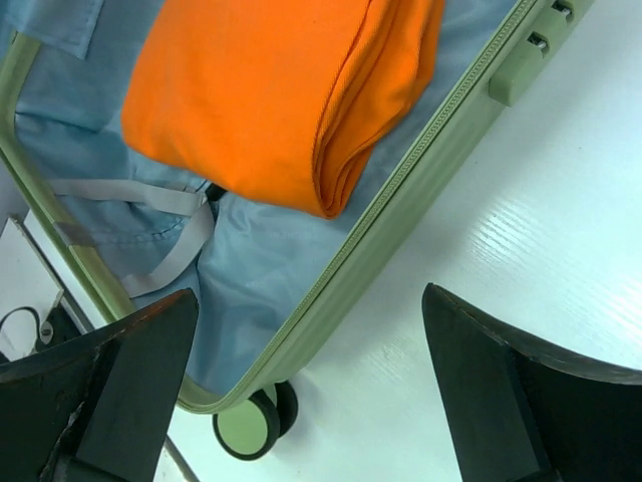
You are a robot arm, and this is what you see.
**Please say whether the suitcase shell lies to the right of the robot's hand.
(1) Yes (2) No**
1

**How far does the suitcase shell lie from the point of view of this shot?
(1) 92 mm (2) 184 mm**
2

